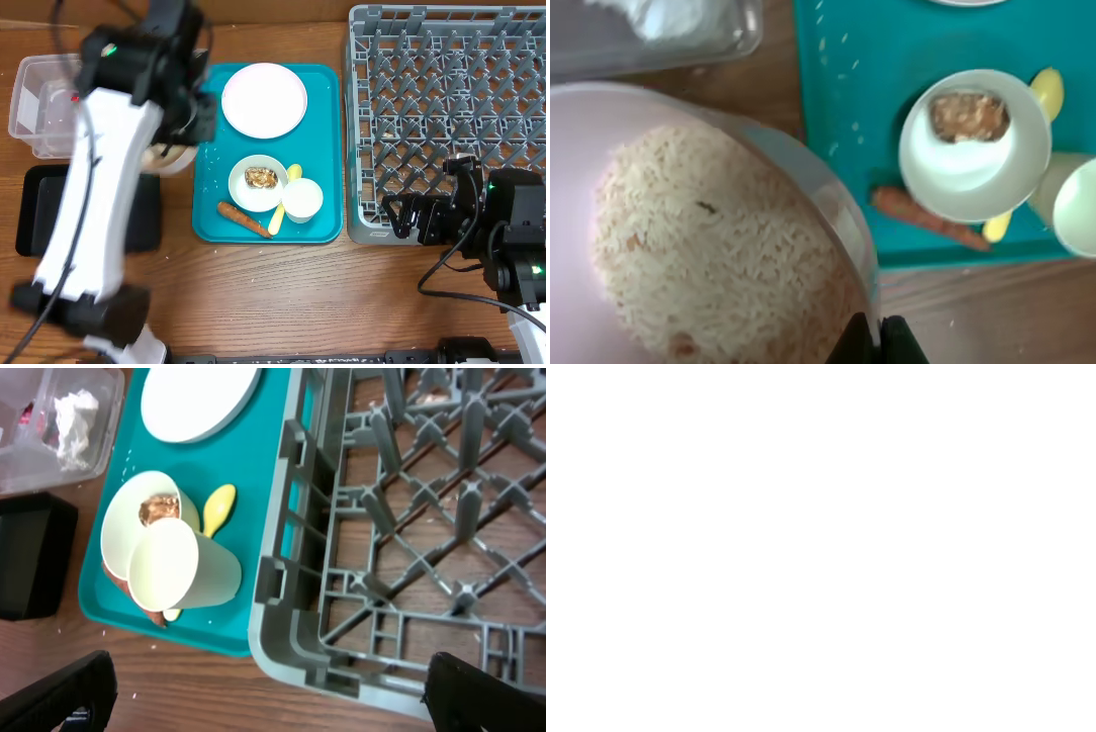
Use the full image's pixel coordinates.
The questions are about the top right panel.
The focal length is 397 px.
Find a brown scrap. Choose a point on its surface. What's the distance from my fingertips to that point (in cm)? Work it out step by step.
Where the fingertips would meet: pixel (874, 332), depth: about 9.5 cm
Brown scrap: pixel (967, 115), depth: about 32.3 cm
Ahead = object depth - fingertip depth = 32.3 - 9.5 = 22.8 cm
Right of the fingertips: about 7.4 cm
Down from the fingertips: about -9.6 cm
Total distance = sqrt(ahead^2 + right^2 + down^2) = sqrt(22.8^2 + 7.4^2 + (-9.6)^2) = 25.8 cm
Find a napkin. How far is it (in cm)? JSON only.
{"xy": [671, 2], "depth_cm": 28.1}
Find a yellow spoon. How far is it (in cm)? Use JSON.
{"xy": [1046, 91], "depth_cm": 33.1}
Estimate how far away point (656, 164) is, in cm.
11.9
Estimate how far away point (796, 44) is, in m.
0.329
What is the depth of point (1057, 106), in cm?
33.7
